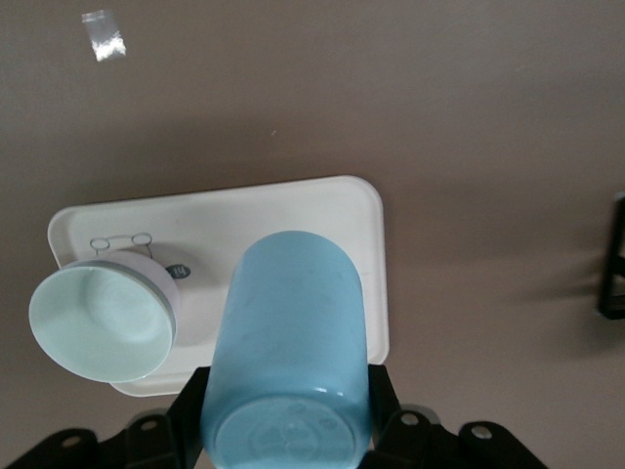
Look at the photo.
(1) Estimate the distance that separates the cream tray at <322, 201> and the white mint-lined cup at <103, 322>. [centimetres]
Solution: 24.8 centimetres
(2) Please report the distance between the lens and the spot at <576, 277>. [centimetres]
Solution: 38.0 centimetres
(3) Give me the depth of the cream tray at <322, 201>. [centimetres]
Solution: 34.4 centimetres
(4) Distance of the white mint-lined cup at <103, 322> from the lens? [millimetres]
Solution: 371 millimetres
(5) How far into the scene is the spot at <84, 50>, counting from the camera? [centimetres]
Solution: 29.5 centimetres
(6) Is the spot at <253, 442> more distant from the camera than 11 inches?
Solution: no
